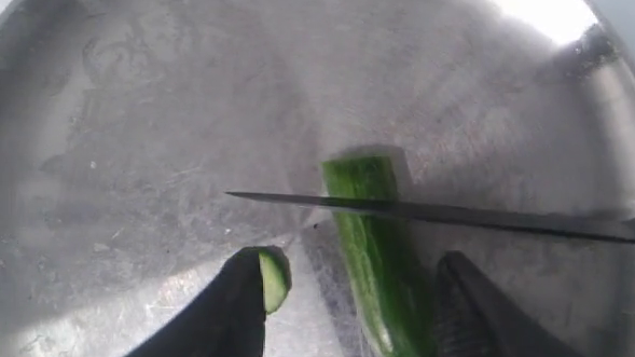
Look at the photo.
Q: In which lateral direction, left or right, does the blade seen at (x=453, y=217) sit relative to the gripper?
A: Should be right.
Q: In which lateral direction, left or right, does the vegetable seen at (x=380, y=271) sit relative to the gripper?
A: Should be right.
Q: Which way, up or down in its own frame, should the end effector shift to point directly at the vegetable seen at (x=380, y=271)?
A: It's down in the gripper's frame.
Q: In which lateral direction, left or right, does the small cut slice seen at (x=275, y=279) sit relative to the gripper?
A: Should be left.
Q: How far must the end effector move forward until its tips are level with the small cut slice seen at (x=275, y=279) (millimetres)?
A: 57 mm forward.
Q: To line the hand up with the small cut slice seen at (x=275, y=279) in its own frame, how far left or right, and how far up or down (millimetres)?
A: It's 25 mm left and 36 mm down.
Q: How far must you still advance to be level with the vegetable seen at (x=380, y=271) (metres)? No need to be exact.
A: Roughly 0.05 m ahead of the tips.
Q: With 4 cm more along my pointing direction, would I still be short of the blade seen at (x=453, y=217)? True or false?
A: True.
